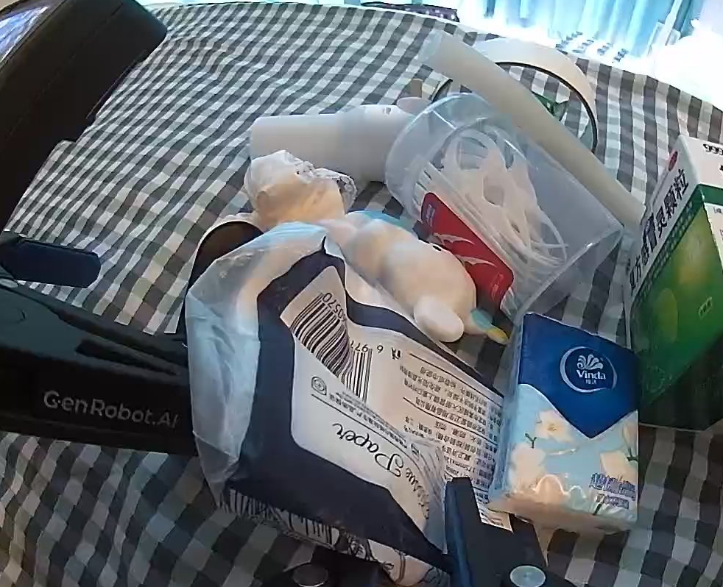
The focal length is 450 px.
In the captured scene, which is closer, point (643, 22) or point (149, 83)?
point (149, 83)

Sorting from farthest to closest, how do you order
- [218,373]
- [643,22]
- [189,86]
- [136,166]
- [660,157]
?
[643,22] > [189,86] > [136,166] > [660,157] > [218,373]

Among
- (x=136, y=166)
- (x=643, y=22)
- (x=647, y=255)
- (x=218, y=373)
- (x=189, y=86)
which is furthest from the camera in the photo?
(x=643, y=22)

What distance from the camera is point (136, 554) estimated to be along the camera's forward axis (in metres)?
0.139

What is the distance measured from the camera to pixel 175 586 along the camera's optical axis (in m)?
0.129

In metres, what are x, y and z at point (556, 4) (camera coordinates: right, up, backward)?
(0.761, 1.287, -1.539)

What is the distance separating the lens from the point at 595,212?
0.169 metres

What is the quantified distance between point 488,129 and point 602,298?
9.1cm

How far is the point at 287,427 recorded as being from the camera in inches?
3.07

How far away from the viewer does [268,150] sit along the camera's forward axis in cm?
24.1

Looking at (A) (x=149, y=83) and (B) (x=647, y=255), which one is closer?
(B) (x=647, y=255)

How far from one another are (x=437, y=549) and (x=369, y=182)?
19.4 centimetres

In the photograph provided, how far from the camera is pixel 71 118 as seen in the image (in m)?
0.104

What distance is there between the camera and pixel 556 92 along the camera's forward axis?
27.8cm

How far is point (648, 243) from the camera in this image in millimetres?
161

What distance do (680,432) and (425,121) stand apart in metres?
0.170

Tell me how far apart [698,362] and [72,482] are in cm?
24.3

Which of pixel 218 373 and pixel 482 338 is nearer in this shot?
pixel 218 373

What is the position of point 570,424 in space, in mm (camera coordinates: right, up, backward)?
(68, -42, -133)

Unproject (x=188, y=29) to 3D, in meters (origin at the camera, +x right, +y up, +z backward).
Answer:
(-0.189, 0.287, -0.401)

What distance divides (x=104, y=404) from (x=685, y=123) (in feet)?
1.218

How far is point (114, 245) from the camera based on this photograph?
0.236 meters

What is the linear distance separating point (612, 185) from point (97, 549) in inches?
10.82
